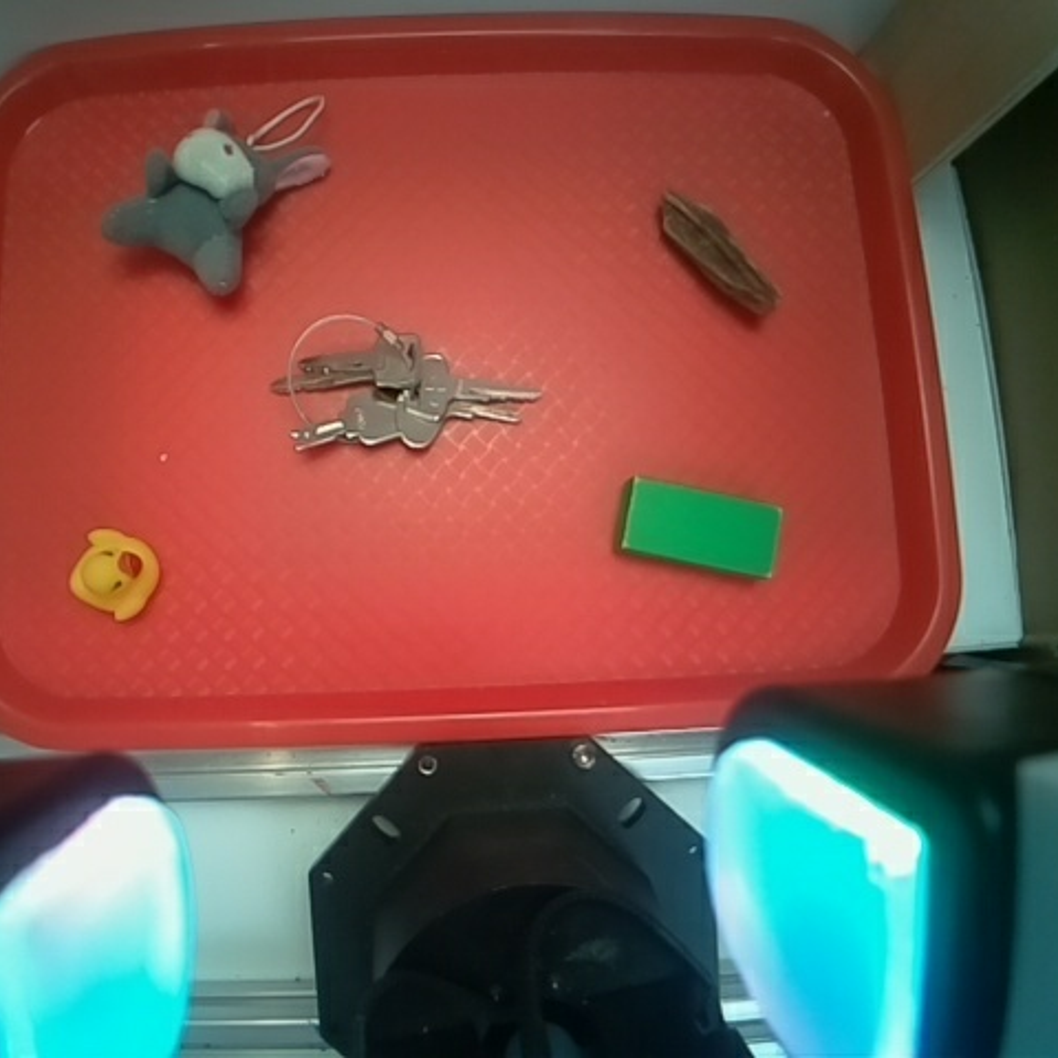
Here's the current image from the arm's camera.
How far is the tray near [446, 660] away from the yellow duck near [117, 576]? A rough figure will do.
About 5 inches.
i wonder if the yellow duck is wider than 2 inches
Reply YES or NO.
NO.
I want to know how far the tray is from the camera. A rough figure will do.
About 12 inches.
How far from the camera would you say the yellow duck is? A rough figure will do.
About 11 inches.
